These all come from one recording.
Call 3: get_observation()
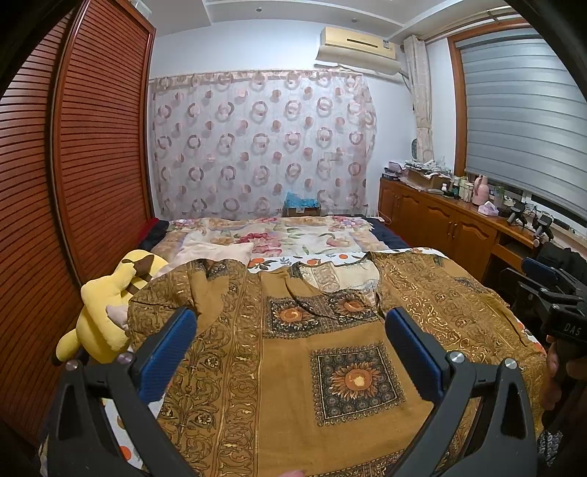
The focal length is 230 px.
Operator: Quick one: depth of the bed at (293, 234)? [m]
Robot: The camera is 1.37 m from the bed at (293, 234).
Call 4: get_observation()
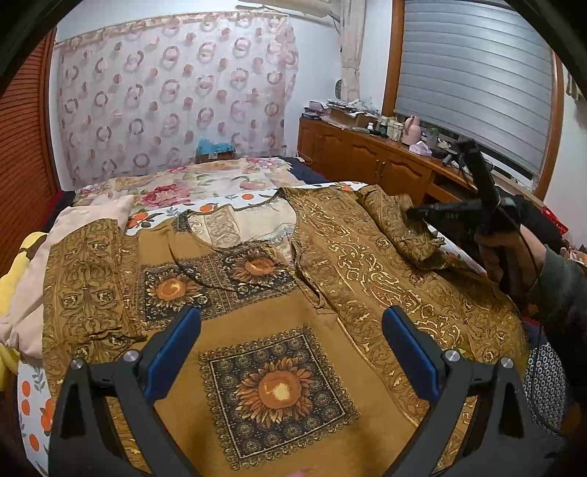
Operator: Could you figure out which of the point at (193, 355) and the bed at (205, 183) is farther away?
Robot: The bed at (205, 183) is farther.
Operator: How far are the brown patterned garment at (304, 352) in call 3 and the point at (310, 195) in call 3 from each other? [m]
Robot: ~2.11 m
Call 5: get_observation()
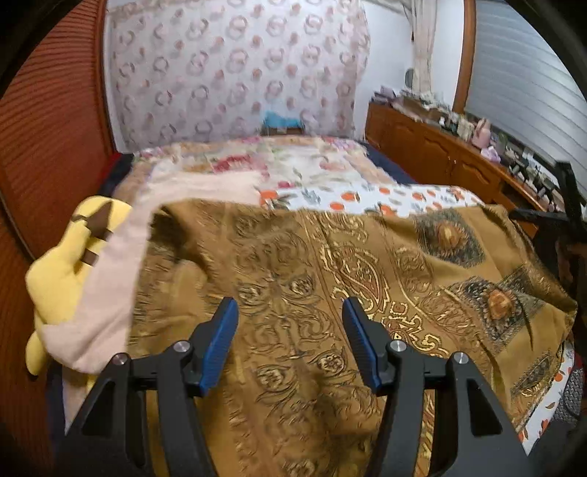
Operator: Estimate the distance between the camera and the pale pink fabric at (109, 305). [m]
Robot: I'd estimate 0.14 m.
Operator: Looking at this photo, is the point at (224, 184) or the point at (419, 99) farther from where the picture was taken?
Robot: The point at (419, 99) is deeper.
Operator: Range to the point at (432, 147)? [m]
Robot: Looks like 1.32 m.
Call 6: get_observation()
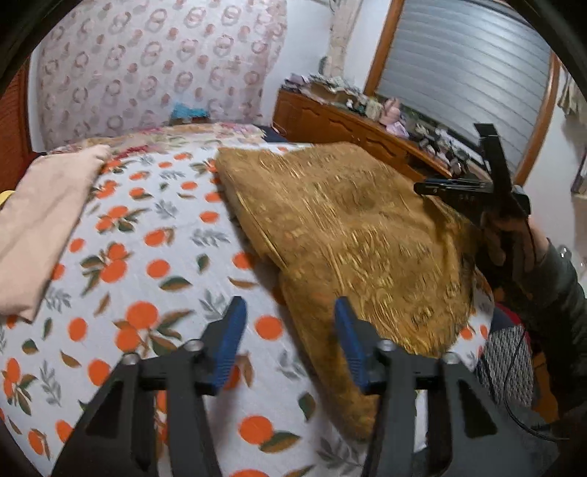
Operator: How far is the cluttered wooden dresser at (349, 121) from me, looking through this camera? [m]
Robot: Depth: 1.42 m.
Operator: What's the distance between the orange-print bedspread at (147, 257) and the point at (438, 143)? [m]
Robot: My estimate is 1.62 m.
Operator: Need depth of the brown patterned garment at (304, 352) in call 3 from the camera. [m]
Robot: 0.26 m or so.
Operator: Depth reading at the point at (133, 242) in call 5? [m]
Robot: Its depth is about 0.19 m.
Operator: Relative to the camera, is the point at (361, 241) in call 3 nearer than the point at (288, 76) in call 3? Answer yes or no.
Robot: Yes
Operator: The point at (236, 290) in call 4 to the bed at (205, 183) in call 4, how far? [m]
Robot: Around 1.05 m.
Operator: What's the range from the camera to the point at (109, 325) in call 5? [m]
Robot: About 0.13 m.
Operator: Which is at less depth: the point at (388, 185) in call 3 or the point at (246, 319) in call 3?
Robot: It's the point at (246, 319) in call 3.
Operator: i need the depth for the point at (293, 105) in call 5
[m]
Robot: Roughly 1.75 m from the viewpoint.
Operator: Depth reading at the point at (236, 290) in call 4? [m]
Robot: Its depth is about 0.22 m.
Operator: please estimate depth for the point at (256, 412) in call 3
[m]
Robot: That's 0.19 m.
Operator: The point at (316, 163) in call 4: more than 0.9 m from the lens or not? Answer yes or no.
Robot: Yes
